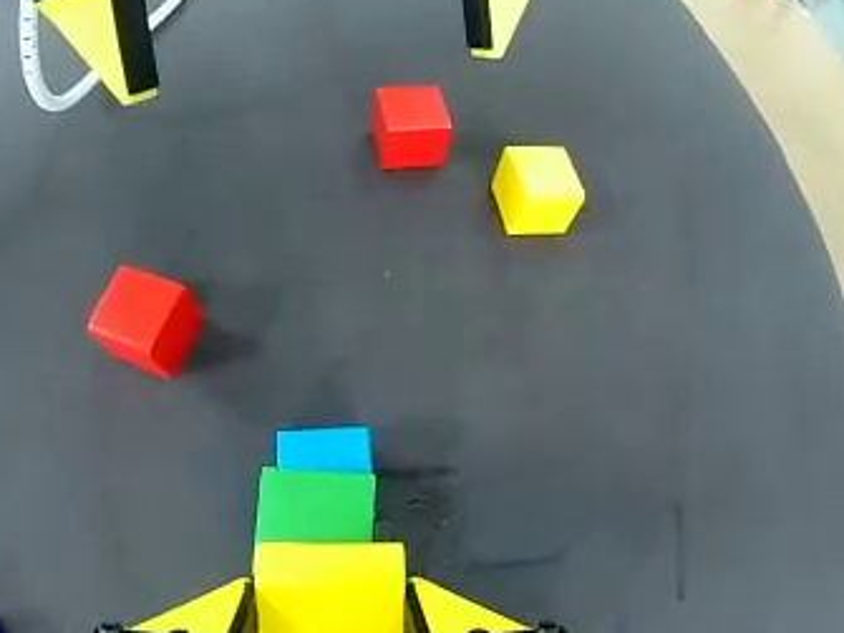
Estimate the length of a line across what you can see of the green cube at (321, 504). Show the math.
Actual size ≈ 2.9 cm
Endpoints: (260, 504), (374, 504)
Size in the image = 374 − 260 = 114 px
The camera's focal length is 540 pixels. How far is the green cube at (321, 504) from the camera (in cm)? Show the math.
Depth = focal length × actual size / size in the image = 540 × 2.9 / 114 = 13.7 cm
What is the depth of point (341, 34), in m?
0.28
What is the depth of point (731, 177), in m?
0.25
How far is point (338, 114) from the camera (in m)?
0.25
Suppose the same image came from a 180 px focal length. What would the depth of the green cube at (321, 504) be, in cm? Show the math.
Depth = focal length × actual size / size in the image = 180 × 2.9 / 114 = 4.6 cm
